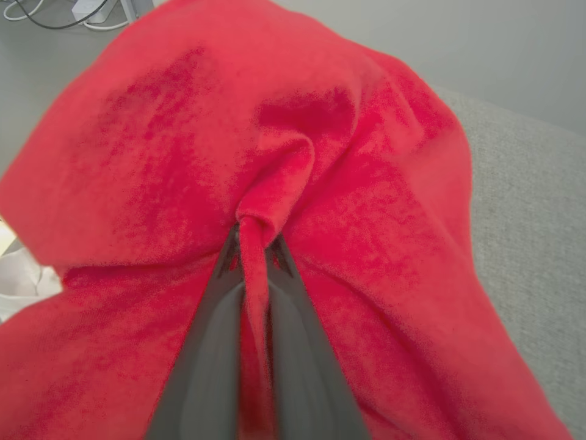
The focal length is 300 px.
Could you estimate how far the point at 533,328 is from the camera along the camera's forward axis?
0.15 m

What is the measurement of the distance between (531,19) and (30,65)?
3.859 feet

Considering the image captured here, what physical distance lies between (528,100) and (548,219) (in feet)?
1.31

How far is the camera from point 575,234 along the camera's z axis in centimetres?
18.3

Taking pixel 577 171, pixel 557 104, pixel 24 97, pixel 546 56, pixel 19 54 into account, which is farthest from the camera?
pixel 19 54

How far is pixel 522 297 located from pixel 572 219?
69mm

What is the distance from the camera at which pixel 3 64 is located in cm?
77.8

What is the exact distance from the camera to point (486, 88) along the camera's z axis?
0.49 metres

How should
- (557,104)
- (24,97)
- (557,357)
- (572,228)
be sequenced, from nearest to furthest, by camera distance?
1. (557,357)
2. (572,228)
3. (557,104)
4. (24,97)

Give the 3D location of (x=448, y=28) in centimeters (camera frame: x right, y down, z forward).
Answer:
(22.5, -27.7, 43.7)

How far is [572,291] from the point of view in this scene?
165 millimetres

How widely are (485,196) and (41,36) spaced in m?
1.25

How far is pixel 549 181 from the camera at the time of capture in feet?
0.67

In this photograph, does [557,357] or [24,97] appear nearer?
[557,357]

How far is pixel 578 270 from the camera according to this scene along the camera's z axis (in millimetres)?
172

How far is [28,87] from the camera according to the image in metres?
0.74

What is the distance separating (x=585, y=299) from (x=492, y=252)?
0.05 m

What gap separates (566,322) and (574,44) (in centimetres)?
42.6

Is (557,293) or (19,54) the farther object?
(19,54)

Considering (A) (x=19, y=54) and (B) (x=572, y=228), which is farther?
(A) (x=19, y=54)

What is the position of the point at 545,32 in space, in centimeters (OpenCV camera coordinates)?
(32.7, -24.3, 39.3)

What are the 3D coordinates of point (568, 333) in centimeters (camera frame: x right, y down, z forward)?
(13.5, 5.6, 15.5)

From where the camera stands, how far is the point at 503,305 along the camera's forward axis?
0.522ft
